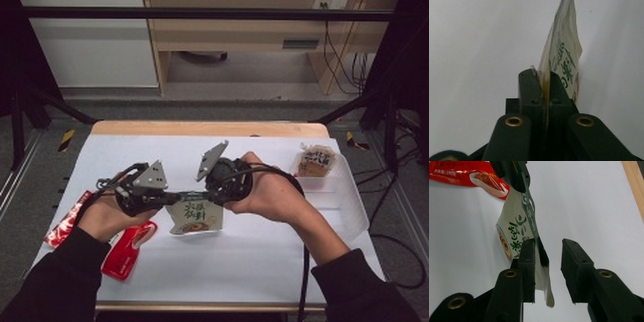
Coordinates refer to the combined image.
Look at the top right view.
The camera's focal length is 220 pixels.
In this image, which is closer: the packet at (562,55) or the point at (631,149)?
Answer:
the packet at (562,55)
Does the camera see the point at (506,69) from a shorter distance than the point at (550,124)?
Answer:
no
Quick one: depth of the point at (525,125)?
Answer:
roughly 7.3 cm
